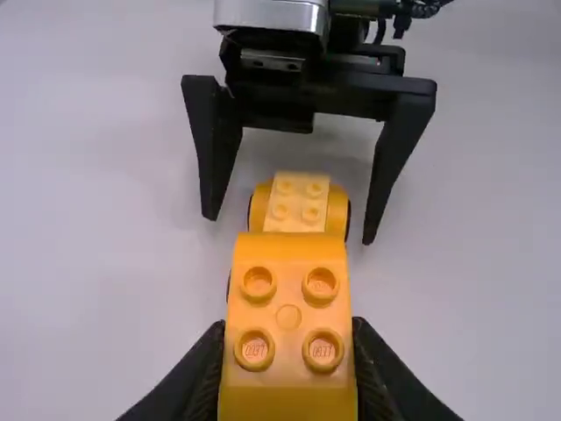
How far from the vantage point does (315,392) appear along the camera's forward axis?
7.9cm

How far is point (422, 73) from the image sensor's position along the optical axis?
0.31 metres

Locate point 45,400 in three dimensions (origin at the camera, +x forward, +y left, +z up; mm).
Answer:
(169, 121, -93)

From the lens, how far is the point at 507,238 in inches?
8.49

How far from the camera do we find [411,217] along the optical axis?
0.23 meters

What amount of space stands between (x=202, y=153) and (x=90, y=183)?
11.2 cm

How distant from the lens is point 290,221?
18.0cm

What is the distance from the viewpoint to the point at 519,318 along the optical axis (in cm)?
18.7

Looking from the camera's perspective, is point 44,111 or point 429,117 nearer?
point 429,117

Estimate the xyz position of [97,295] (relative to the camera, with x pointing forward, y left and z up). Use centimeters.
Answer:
(19.9, 11.2, -4.8)

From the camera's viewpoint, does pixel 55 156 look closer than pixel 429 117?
No

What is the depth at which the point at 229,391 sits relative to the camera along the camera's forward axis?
0.08 metres

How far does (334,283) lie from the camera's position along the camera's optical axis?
0.09 metres

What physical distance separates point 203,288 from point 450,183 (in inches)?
7.11

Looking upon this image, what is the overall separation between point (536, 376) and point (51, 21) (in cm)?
52.7

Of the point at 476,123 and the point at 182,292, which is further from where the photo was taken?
the point at 476,123

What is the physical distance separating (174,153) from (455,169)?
8.21 inches
